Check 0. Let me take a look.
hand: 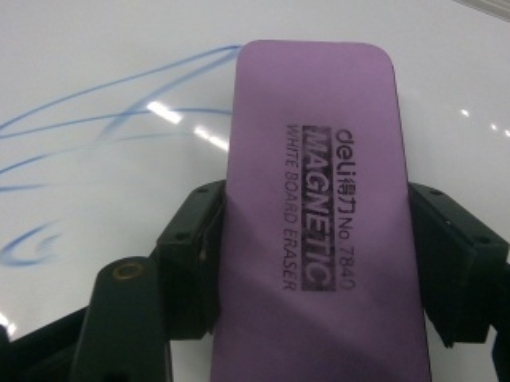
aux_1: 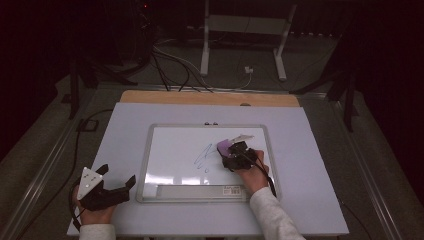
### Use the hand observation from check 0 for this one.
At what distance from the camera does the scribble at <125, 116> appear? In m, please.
0.137 meters

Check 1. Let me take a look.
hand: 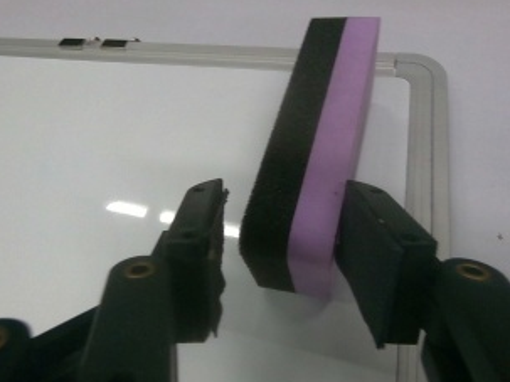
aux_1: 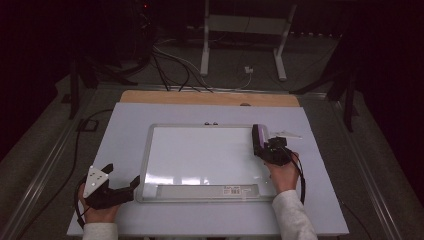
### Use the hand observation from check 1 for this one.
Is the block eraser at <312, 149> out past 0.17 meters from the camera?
no

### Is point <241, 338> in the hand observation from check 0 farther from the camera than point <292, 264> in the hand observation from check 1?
no

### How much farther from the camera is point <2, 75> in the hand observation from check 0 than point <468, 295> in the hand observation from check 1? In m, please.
0.083 meters

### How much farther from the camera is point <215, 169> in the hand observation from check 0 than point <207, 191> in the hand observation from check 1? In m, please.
0.031 meters

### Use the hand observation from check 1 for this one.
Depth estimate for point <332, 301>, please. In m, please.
0.143 meters

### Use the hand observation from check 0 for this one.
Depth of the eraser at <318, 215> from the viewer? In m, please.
0.080 meters

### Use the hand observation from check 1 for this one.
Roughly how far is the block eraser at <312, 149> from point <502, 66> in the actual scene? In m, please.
0.146 meters

